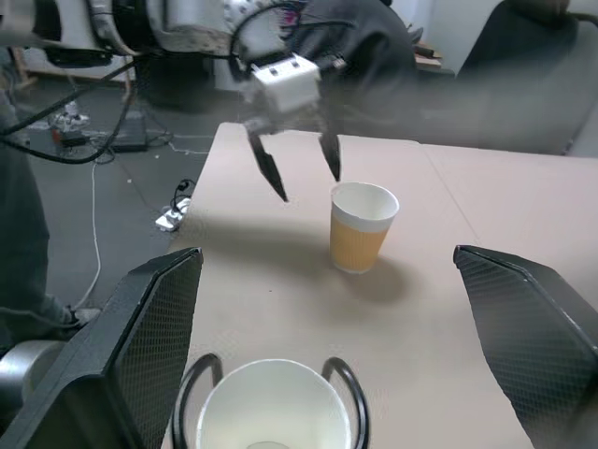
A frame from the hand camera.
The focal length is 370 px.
- Tell me the actual length of the cup at [364, 208]. In inches, please.
- Roughly 4 inches.
- Compute the depth of the cup at [364, 208] in camera coordinates. In inches, please.
- Roughly 17 inches.
- I'm curious how wide the cup at [364, 208] is. In inches, please.
- Roughly 2 inches.
